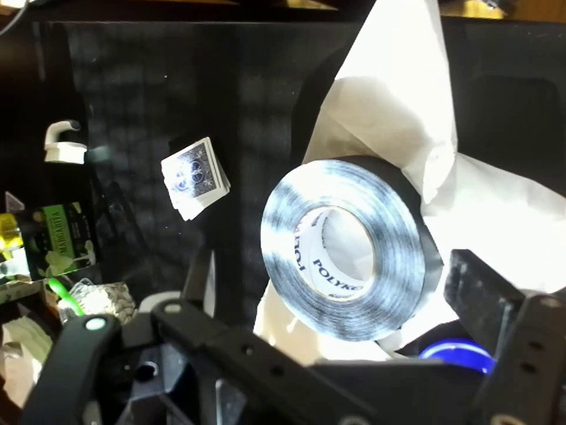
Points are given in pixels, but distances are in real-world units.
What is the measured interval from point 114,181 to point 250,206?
28.1 centimetres

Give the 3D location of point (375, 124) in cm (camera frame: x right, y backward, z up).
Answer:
(7.5, -36.0, 7.2)

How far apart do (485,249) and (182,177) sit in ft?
1.123

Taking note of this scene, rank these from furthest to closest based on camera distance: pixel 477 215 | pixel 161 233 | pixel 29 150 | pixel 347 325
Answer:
pixel 29 150 > pixel 161 233 > pixel 347 325 > pixel 477 215

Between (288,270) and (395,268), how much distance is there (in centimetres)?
10.4

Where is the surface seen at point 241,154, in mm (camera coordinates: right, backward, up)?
(-46, -475, 64)

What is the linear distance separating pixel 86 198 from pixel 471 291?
68.7 cm

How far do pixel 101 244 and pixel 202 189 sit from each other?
30.1 centimetres

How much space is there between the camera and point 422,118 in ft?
1.099

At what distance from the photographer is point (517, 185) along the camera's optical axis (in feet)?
0.995

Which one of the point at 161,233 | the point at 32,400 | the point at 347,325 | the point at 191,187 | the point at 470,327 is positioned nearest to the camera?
the point at 32,400

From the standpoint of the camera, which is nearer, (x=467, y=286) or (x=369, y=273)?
(x=467, y=286)

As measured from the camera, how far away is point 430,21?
0.318 metres

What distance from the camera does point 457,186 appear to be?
1.047 ft

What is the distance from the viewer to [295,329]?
1.516 feet

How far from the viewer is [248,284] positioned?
508mm

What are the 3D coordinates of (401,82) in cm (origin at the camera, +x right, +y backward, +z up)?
(9.0, -33.9, 10.0)

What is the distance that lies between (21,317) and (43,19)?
62.3cm

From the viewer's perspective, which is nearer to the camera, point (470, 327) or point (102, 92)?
point (470, 327)

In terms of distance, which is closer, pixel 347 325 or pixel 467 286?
pixel 467 286

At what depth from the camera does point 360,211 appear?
34.3cm

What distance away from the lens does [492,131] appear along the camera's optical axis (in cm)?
32.0

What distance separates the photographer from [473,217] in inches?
12.72
